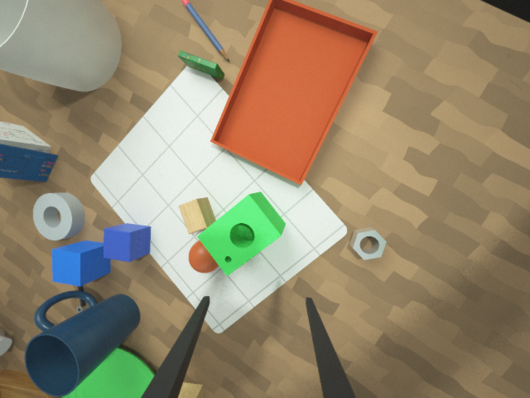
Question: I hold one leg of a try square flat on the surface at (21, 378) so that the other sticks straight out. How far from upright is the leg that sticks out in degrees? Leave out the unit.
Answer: 90

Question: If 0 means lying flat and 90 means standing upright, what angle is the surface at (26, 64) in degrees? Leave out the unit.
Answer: 87

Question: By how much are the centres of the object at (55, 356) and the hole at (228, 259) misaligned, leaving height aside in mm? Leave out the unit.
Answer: 231

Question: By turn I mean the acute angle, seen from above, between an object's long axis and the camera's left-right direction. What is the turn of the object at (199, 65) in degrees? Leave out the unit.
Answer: 23

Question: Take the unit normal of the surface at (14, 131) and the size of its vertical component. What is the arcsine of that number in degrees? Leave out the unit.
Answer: 0

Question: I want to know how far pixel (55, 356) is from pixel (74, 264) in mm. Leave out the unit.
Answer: 112

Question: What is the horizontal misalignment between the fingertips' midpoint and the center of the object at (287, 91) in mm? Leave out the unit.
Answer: 191

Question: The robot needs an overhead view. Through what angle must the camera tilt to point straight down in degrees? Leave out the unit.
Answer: 11

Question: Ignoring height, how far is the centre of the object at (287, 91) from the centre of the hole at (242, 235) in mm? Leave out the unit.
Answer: 164

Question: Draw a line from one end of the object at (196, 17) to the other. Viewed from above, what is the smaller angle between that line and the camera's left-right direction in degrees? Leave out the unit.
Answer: 54

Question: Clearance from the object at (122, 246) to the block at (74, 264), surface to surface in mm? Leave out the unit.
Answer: 30

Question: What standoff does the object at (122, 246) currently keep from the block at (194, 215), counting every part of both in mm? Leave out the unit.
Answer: 71

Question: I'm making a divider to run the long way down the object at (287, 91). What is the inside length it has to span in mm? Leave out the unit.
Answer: 173

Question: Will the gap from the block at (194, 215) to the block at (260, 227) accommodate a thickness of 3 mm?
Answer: Yes

